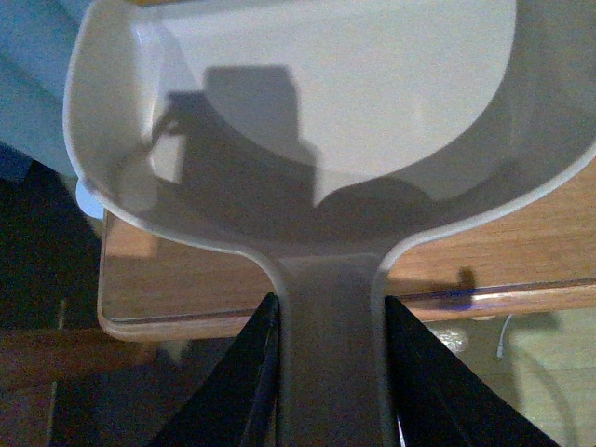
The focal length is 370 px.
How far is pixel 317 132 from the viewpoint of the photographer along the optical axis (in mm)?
184

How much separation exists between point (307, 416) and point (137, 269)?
136 mm

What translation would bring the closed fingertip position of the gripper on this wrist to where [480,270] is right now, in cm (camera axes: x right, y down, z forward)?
(7.1, -0.3, 6.0)

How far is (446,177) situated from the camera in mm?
166

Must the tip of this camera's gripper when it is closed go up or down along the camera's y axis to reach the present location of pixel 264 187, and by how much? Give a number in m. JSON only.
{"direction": "up", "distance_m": 0.041}

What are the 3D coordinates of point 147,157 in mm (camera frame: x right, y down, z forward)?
(-76, -36, 187)

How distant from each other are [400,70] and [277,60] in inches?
2.49

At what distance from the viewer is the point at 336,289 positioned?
0.302 feet

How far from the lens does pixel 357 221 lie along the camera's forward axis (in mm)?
165

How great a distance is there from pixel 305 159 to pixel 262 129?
2.9 cm

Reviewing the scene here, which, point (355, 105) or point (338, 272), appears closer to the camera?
point (338, 272)

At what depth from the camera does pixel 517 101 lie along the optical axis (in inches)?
6.51

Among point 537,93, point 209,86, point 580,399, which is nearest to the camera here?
point 537,93

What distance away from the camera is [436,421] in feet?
0.22

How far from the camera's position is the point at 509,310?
16.2 centimetres

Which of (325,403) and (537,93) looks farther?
(537,93)

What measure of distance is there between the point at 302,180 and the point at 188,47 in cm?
9.7

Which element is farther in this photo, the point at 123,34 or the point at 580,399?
the point at 580,399

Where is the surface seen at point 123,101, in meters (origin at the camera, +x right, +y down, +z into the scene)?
(-0.083, -0.060, 0.176)

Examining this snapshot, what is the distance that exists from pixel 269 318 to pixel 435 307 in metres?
0.10

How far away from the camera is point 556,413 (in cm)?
56.6

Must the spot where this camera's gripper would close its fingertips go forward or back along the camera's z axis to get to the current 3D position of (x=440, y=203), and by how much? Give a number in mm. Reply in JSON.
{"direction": "forward", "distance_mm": 60}

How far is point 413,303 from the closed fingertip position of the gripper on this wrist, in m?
0.07

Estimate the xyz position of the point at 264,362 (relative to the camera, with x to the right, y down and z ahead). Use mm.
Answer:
(-7, 26, 73)

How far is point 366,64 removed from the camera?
0.18m

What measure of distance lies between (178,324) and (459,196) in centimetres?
14.2

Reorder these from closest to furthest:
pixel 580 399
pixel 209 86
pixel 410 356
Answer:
1. pixel 410 356
2. pixel 209 86
3. pixel 580 399
